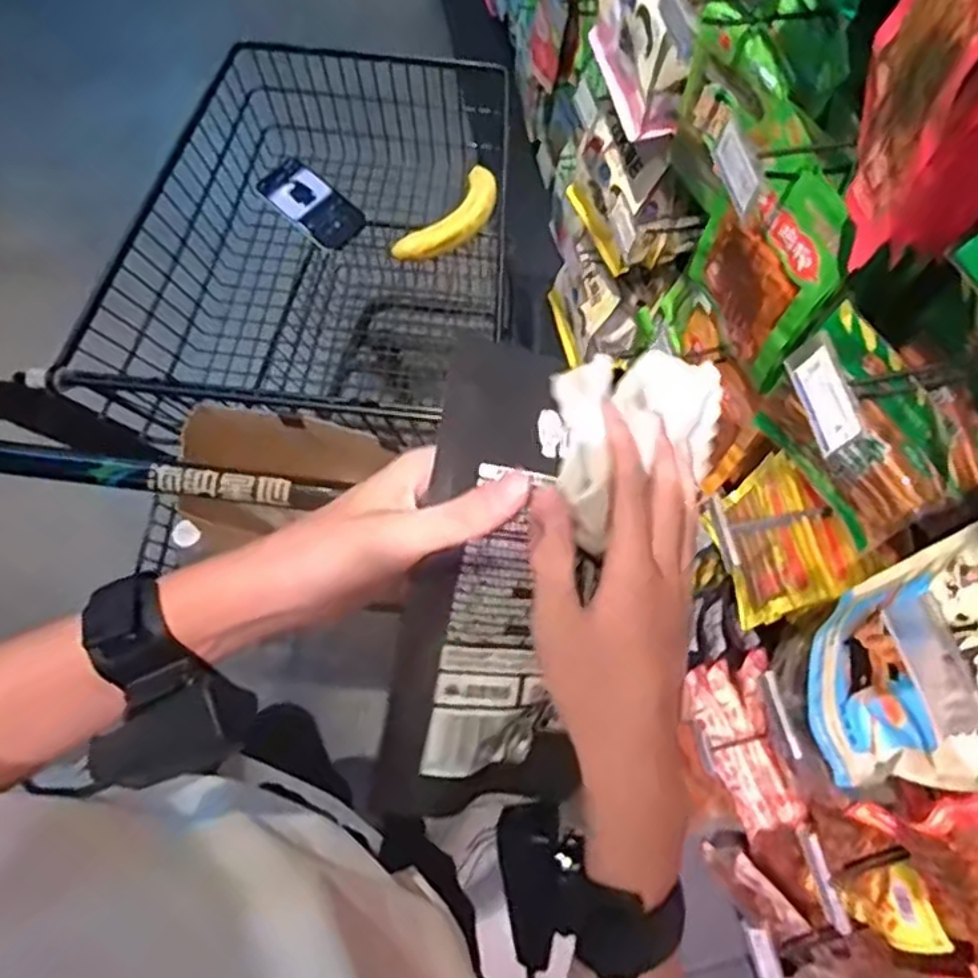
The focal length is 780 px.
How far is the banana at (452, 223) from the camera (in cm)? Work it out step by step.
Endpoints: (398, 262), (492, 172)
True span ≈ 17.5 cm
Apparent span = √((492 − 398)² + (262 − 172)²) = 130 px
Distance = focal length × true span / apparent span = 780 × 17.5 / 130 = 105.0 cm
